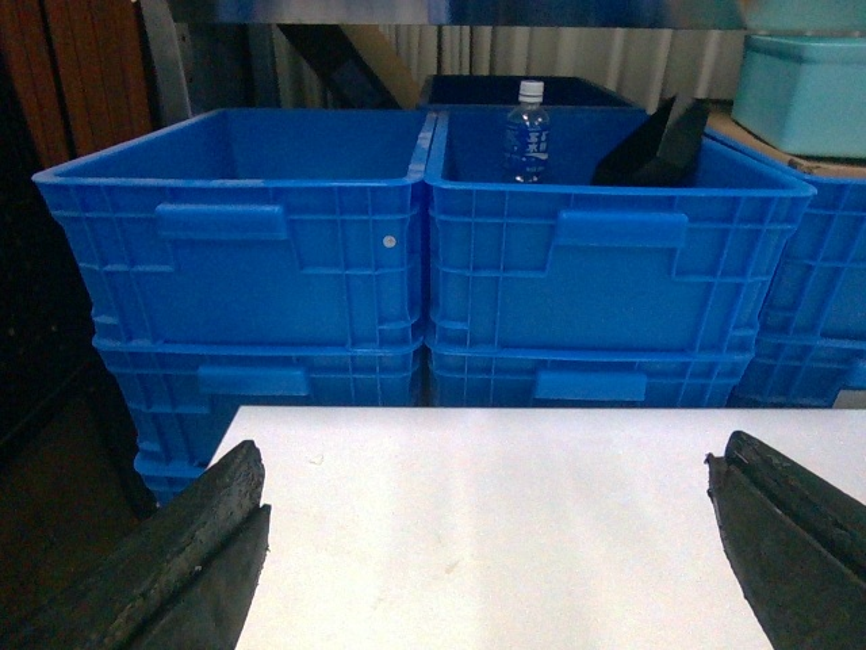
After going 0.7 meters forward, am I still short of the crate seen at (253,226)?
no
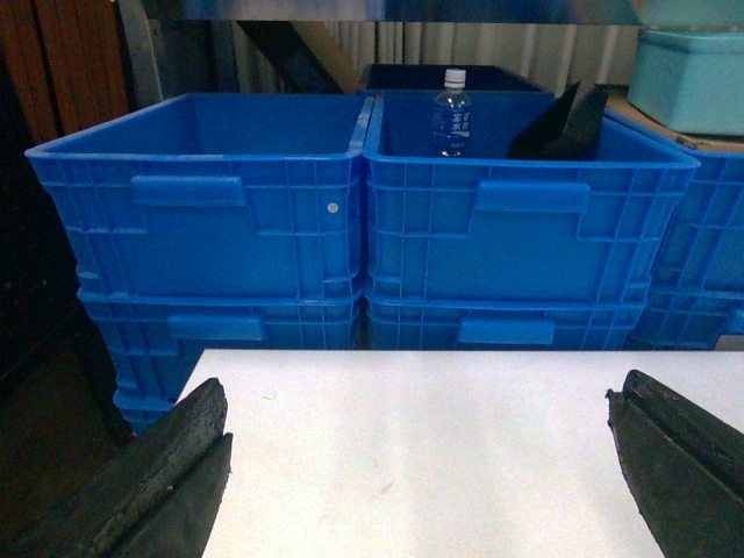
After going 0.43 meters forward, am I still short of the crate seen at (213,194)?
no
